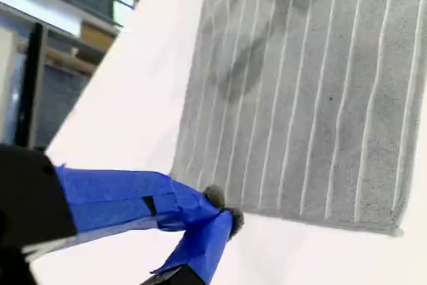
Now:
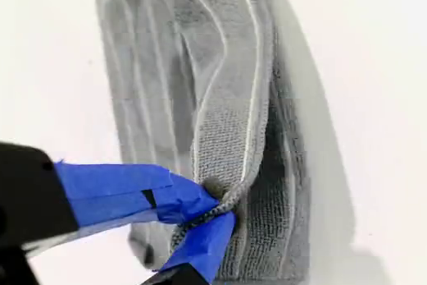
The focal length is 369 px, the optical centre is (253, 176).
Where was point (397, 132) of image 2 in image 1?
out of view
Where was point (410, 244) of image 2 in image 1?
out of view
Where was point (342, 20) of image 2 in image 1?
out of view
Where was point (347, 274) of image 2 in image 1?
[419, 219]
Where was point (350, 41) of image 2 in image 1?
out of view
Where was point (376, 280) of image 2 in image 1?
out of view
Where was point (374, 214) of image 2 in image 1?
out of view
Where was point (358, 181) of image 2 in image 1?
out of view
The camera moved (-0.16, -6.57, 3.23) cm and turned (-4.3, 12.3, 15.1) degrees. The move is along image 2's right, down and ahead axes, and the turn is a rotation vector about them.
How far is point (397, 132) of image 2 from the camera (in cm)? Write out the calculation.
Same point in image 1: out of view, so can't triangulate
Depth ≈ 18.4 cm
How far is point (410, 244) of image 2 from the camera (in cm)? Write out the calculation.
Same point in image 1: out of view, so can't triangulate
Depth ≈ 18.4 cm
